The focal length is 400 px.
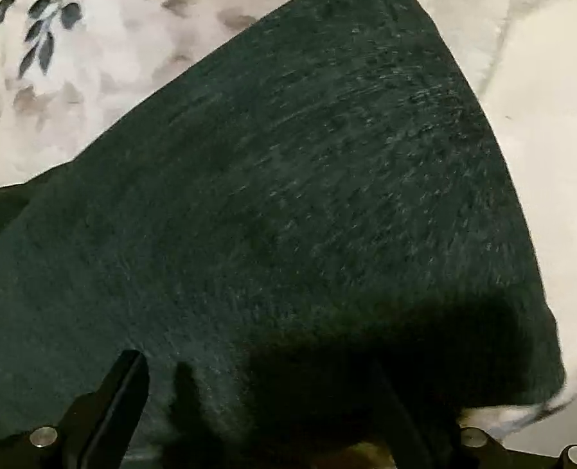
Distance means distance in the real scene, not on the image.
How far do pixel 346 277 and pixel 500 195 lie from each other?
5.3cm

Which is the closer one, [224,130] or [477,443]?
[477,443]

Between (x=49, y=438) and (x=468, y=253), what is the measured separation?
0.390ft

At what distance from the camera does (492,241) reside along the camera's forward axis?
0.104 m

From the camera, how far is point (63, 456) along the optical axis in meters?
0.066

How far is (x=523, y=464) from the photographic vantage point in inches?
2.61

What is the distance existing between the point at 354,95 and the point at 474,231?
0.054 metres

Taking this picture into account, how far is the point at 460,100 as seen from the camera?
10.8 cm

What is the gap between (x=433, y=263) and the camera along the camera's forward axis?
0.110 meters

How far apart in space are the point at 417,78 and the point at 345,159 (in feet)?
0.115

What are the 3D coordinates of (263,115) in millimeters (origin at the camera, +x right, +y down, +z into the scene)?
(-8, -39, 127)

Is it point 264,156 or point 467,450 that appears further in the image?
point 264,156

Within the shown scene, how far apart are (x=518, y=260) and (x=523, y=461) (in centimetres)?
5.7

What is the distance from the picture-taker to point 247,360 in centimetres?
13.6

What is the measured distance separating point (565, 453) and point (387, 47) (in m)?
0.125

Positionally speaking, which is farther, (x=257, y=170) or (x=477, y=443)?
(x=257, y=170)

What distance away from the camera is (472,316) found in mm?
107

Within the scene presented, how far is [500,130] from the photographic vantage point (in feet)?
0.441

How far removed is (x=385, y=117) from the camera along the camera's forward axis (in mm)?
114

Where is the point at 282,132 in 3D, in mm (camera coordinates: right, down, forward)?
(-2, -33, 124)

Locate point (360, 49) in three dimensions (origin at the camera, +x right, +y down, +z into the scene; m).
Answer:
(0.024, -0.060, 0.117)
